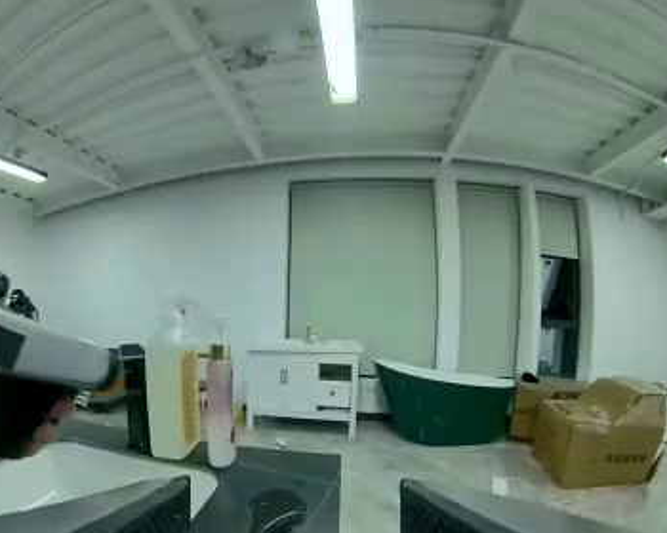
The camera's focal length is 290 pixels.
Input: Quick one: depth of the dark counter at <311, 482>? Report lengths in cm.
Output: I'd say 35.1 cm.
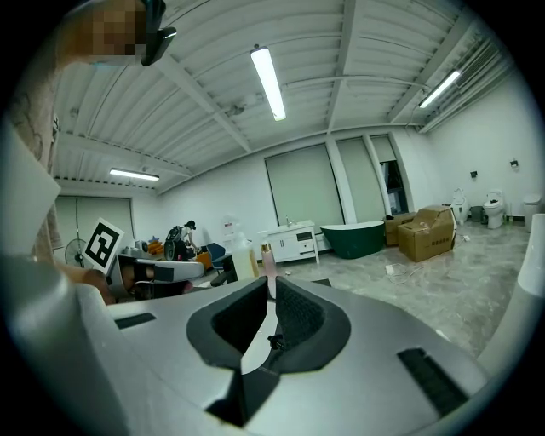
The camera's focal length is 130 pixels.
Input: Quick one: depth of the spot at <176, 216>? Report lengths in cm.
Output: I'd say 356.2 cm.
